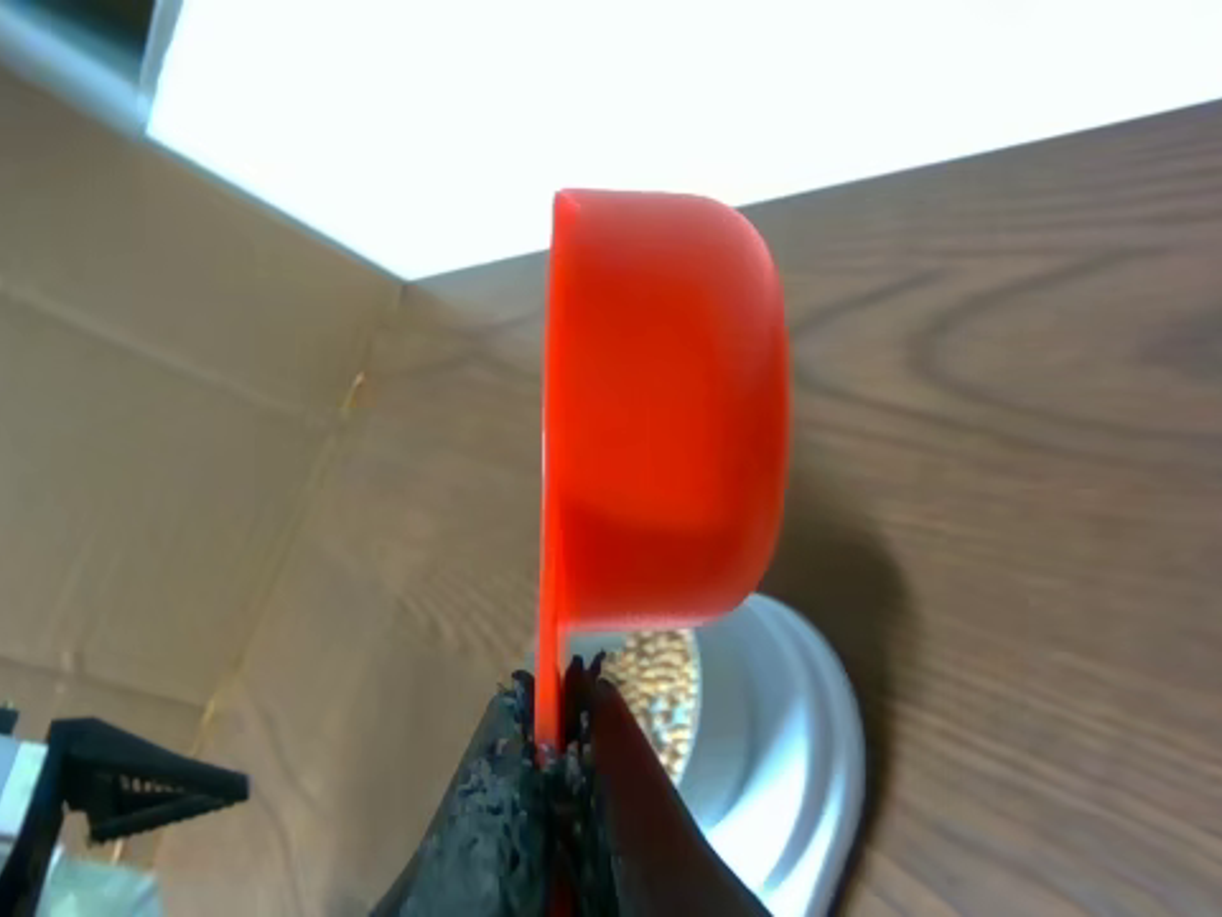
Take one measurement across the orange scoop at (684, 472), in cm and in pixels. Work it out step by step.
Real size ≈ 2.9 cm
Endpoints: (547, 468), (786, 476)
Size in the image = sqrt((786 - 547)^2 + (476 - 468)^2) = 239 px
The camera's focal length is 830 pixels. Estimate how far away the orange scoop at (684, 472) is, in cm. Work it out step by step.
Depth = focal length * real size / size in the image = 830 * 2.9 / 239 = 10.1 cm
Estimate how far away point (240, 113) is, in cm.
75.3
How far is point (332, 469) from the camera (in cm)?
103.0
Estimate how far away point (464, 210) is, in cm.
75.8
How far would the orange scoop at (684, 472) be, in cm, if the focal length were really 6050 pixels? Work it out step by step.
Depth = focal length * real size / size in the image = 6050 * 2.9 / 239 = 73.4 cm
